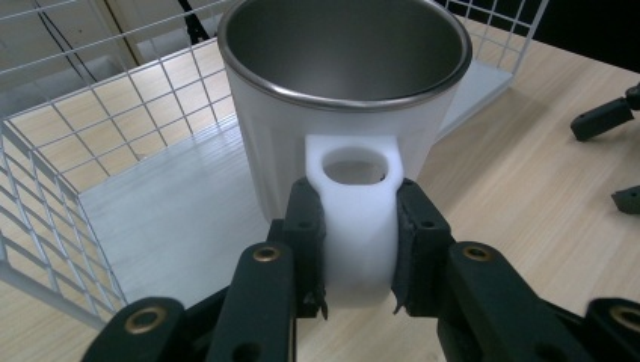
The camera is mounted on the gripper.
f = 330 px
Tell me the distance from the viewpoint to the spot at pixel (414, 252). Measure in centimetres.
~7.4 centimetres.
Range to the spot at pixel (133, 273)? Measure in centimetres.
~20.9 centimetres.
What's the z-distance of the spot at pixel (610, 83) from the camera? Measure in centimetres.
~34.2 centimetres.
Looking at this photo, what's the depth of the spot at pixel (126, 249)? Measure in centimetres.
~22.1 centimetres.
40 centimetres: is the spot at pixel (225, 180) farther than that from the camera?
No.
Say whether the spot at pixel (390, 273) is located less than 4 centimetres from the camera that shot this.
No.
